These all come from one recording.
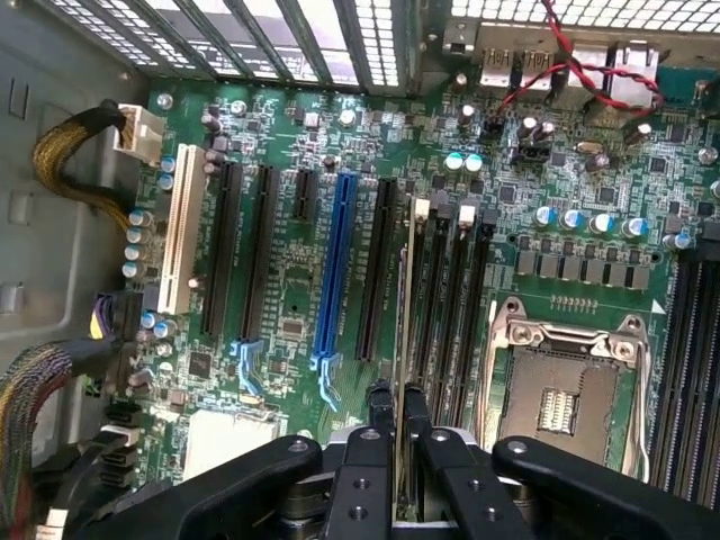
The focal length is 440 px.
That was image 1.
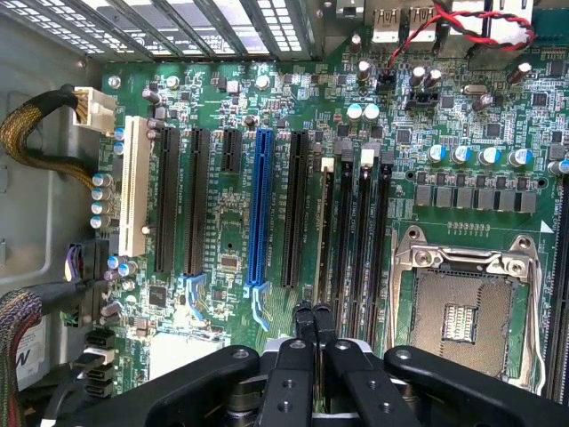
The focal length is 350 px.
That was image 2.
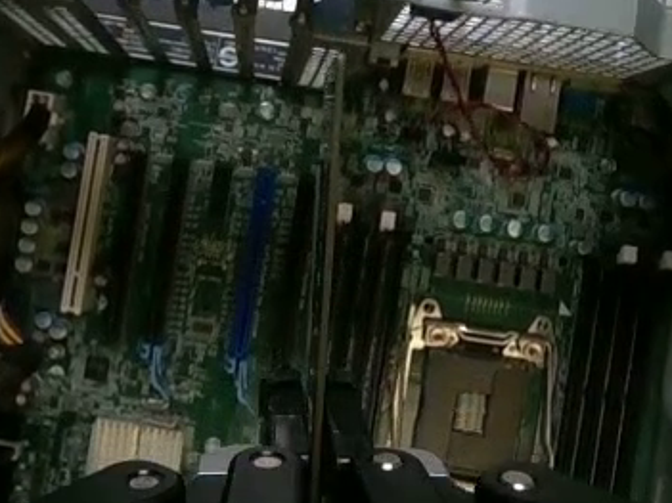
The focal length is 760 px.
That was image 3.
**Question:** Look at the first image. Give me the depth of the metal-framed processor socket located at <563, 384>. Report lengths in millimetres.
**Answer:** About 209 millimetres.

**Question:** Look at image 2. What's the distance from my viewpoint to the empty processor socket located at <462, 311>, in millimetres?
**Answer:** Depth: 190 millimetres.

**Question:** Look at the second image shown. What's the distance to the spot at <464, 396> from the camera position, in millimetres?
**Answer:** 84 millimetres, roughly.

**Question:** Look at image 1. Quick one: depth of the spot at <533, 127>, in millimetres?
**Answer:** It's 203 millimetres away.

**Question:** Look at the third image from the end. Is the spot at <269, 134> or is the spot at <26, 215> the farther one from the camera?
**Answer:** Looks like the spot at <269, 134>.

